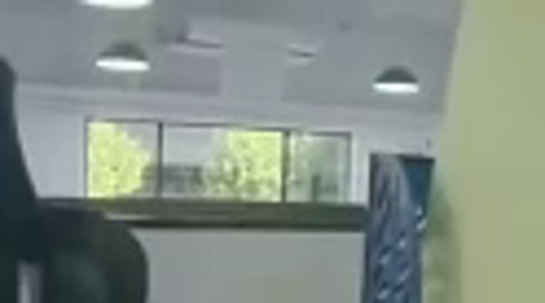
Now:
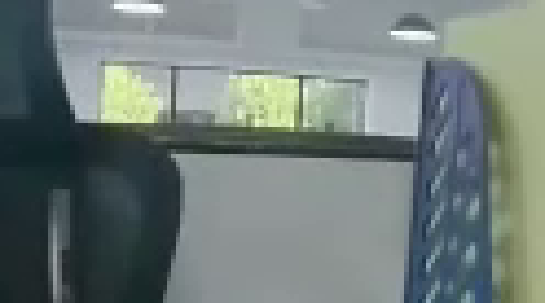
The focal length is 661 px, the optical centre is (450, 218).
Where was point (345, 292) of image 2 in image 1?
out of view
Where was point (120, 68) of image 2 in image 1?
[106, 123]
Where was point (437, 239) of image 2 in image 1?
out of view
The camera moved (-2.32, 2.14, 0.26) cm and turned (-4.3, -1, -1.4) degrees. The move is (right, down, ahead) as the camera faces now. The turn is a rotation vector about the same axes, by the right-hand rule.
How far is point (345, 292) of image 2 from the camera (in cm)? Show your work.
Match in image 1: out of view, so can't triangulate
Depth by eye ≈ 79.0 cm
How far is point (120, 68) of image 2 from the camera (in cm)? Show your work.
Match in image 1: (106, 123)
Lens distortion: too large to triangulate
Depth by eye ≈ 555.1 cm
